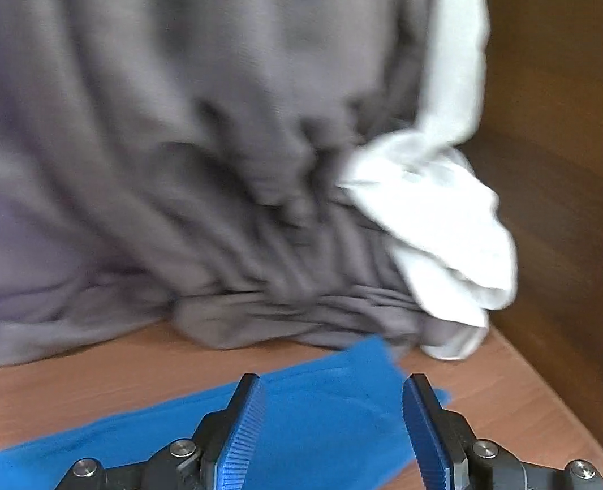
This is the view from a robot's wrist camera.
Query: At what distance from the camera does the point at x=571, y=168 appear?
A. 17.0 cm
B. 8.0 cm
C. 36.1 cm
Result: A.
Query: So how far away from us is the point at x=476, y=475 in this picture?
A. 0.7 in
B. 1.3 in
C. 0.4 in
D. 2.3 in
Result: D.
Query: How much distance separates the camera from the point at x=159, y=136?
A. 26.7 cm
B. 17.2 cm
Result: B.
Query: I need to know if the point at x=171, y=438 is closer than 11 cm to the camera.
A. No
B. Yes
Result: A.
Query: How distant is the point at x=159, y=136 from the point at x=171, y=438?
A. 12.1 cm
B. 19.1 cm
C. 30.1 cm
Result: B.
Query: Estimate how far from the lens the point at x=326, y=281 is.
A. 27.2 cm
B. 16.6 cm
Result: A.
